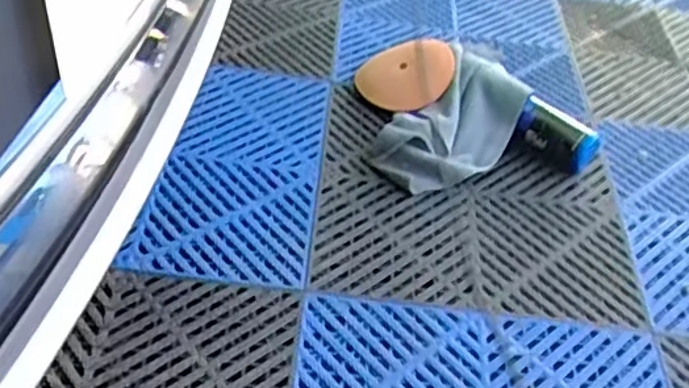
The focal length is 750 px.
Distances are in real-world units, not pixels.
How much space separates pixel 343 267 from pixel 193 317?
184 millimetres

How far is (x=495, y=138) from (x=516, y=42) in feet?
1.167

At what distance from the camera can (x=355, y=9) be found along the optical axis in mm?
1326

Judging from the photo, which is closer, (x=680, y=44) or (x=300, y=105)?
(x=300, y=105)

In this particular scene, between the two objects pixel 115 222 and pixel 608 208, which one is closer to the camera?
pixel 115 222

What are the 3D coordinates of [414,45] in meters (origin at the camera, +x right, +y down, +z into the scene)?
(0.106, -0.224, 1.127)

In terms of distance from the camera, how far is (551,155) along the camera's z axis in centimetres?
108.7

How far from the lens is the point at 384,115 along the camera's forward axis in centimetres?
111.2

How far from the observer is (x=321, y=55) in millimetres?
1211

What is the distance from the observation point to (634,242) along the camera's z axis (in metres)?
0.989

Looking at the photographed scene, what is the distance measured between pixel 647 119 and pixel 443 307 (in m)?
0.591

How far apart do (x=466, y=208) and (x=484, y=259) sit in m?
0.084

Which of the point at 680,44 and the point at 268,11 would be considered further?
the point at 680,44

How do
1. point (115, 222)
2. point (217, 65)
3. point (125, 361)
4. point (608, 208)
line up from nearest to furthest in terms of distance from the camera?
point (115, 222)
point (125, 361)
point (608, 208)
point (217, 65)

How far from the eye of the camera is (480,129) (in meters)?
1.073

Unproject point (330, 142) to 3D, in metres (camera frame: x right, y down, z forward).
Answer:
(-0.019, -0.072, 1.054)

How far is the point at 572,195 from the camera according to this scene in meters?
1.056

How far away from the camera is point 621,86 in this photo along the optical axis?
1309mm

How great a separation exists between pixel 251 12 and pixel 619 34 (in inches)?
27.50

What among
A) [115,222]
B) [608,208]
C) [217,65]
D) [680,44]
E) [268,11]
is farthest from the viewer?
[680,44]

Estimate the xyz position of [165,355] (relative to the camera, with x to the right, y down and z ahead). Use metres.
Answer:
(-0.185, 0.166, 0.770)

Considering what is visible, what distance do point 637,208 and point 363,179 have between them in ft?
1.287

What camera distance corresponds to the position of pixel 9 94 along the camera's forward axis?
0.266 m
